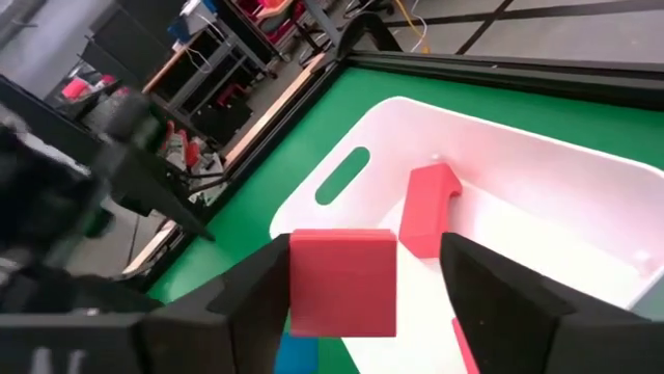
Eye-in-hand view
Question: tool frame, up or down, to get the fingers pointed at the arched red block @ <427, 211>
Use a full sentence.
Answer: To aim directly at the arched red block @ <427, 211>, the end effector must shift, in its own frame, down.

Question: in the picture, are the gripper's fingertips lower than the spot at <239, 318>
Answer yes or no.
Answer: No.

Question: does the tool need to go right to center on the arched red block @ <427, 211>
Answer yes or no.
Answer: yes

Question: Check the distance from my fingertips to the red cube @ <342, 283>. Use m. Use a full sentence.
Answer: The gap between the jaw tips and the red cube @ <342, 283> is about 0.019 m.

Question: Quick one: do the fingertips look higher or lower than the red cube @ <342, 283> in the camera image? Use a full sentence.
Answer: The fingertips are higher in the camera image.

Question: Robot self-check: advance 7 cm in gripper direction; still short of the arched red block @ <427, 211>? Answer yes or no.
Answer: yes

